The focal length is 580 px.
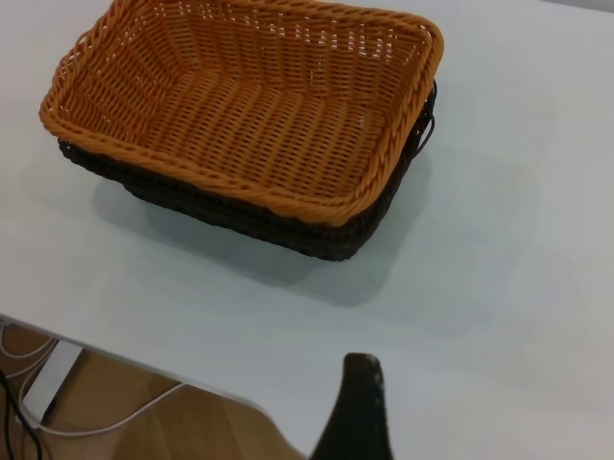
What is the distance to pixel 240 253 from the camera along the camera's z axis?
54.8 centimetres

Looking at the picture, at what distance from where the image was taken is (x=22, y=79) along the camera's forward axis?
0.690m

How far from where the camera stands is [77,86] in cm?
51.0

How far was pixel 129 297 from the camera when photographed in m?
0.533

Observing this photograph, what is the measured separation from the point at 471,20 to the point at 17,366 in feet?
4.170

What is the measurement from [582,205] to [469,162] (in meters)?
0.110

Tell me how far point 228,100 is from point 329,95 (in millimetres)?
102

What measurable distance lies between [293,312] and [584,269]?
10.12 inches

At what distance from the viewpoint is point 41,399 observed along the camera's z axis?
1.352 m

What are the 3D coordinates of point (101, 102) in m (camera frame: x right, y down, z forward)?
(-0.182, -0.121, 0.533)

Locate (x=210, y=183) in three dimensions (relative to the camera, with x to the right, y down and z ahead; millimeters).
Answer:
(-67, -38, 429)

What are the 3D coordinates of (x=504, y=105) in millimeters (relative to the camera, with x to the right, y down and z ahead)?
(212, -136, 617)

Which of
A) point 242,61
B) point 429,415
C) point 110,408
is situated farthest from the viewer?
point 110,408

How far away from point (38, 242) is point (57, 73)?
16.8 centimetres

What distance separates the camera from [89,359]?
141.2 centimetres

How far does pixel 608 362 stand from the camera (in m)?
0.471

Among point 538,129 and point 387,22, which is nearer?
point 387,22

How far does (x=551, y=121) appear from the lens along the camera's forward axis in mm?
601

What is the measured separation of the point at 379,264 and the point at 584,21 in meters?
0.402

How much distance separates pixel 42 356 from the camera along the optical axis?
4.653 feet

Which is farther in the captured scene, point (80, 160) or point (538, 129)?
point (538, 129)

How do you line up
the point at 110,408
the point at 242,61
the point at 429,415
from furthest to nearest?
the point at 110,408 > the point at 242,61 > the point at 429,415
